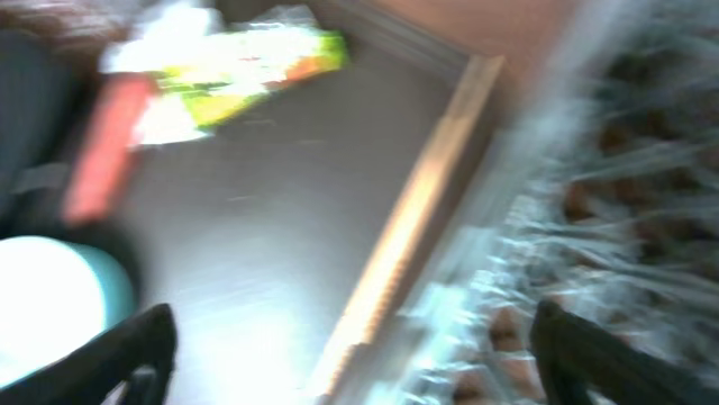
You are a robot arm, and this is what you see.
In camera coordinates, the spot at pixel [553, 113] has a depth of 201 millimetres.
Between the spot at pixel [240, 61] and the spot at pixel [554, 312], the one closer to the camera is the spot at pixel [554, 312].
Measured in 3D, the distance from the spot at pixel [96, 87] to the spot at pixel [554, 312] is 382 millimetres.
Looking through the camera, the spot at pixel [680, 302] is about 253 millimetres away.
From the lens, the spot at pixel [262, 209] is about 297 millimetres away.
